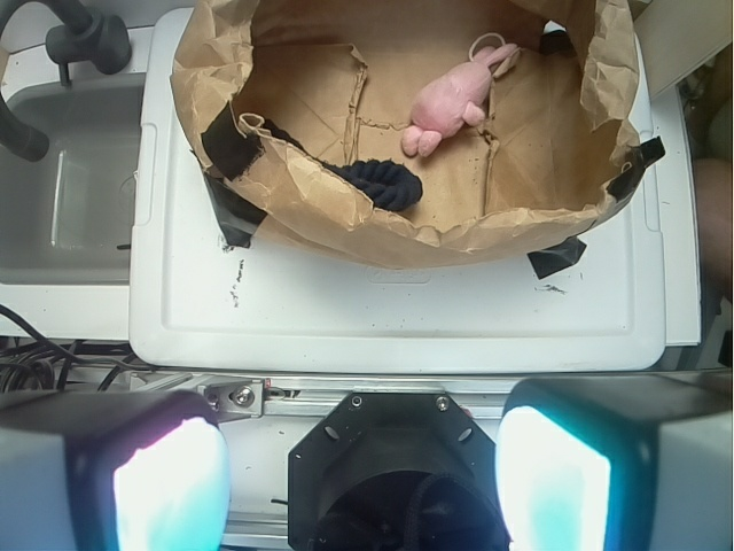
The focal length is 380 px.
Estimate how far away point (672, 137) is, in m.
0.288
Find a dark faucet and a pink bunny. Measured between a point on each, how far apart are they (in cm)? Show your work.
Dark faucet: pixel (80, 40), depth ≈ 27.9 cm
Pink bunny: pixel (453, 99), depth ≈ 25.9 cm
Offset in the image plane ≈ 29.8 cm
Depth offset = 27.9 − 25.9 = 2.0 cm
Straight-line distance = √(offset in the image plane² + depth offset²) = √(29.8² + 2.0²) = 29.9 cm
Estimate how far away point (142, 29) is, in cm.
31.9
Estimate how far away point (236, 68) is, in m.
0.194
